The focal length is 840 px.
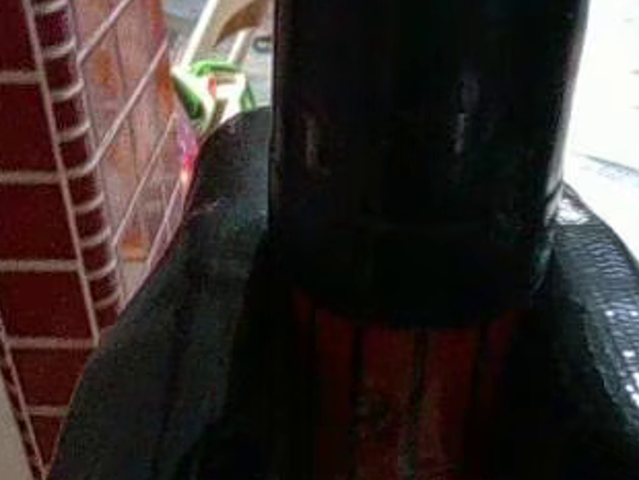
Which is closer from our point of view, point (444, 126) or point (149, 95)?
point (444, 126)

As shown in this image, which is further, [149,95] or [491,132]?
[149,95]

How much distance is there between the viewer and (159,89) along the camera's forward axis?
498 mm

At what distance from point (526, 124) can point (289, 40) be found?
18 millimetres

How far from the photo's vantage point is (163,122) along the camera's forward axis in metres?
0.507

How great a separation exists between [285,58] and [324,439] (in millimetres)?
33

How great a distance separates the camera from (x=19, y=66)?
34.4cm

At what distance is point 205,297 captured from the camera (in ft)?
0.207

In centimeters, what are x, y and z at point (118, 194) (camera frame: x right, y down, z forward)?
(-10.1, -2.3, 41.8)

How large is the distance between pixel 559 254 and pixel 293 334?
2.3 cm

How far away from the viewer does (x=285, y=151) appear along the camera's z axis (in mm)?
62

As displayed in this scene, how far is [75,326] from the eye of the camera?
431 millimetres

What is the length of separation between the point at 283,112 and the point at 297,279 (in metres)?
0.013

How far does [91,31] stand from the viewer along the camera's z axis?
37.0 cm

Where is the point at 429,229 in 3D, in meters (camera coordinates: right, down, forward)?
(0.008, -0.001, 0.059)

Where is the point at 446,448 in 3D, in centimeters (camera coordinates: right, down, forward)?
(1.1, 1.7, 7.2)

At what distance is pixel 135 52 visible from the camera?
441 millimetres

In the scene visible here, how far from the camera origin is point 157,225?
50.4cm

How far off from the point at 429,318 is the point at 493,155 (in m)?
0.014
